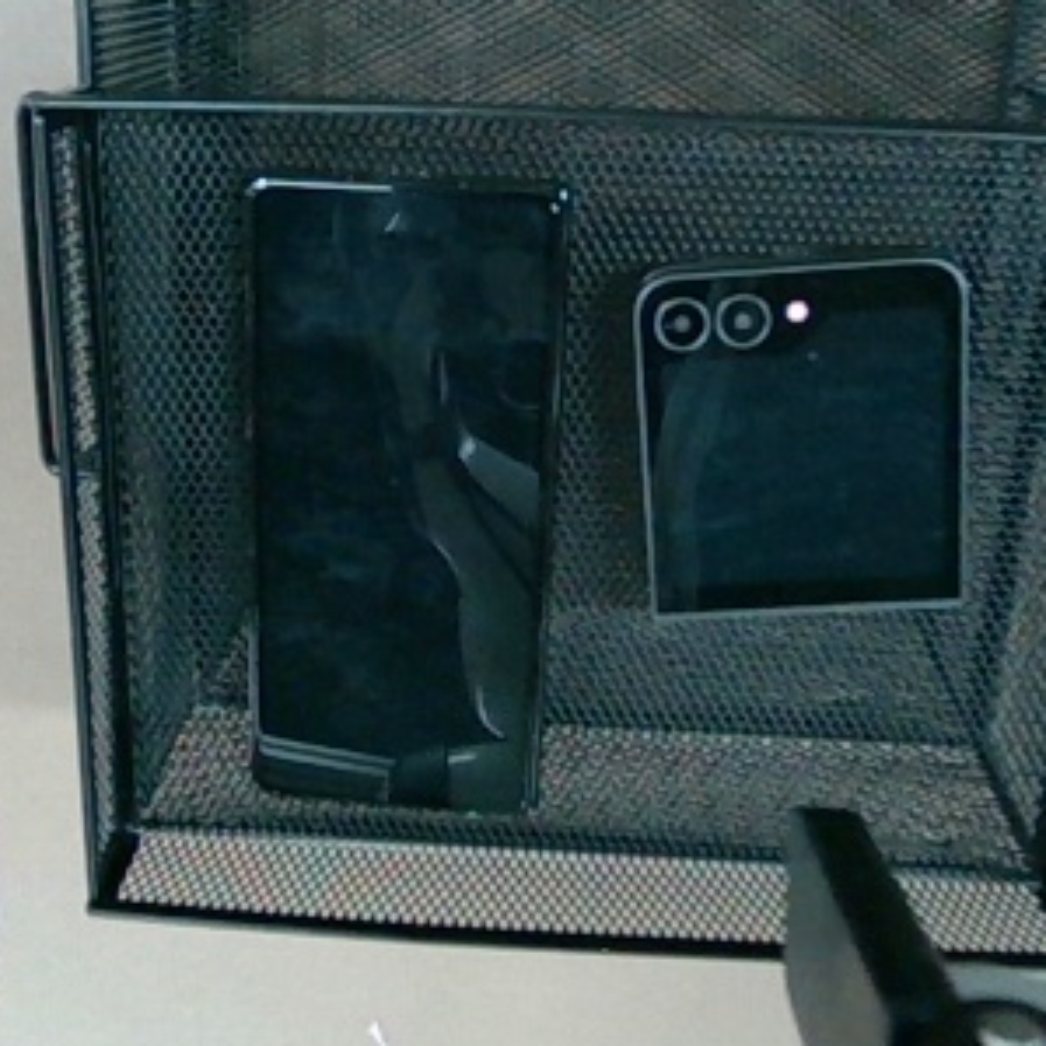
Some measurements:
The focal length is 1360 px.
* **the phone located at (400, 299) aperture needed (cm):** 6.6
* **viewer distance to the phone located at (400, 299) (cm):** 29.8
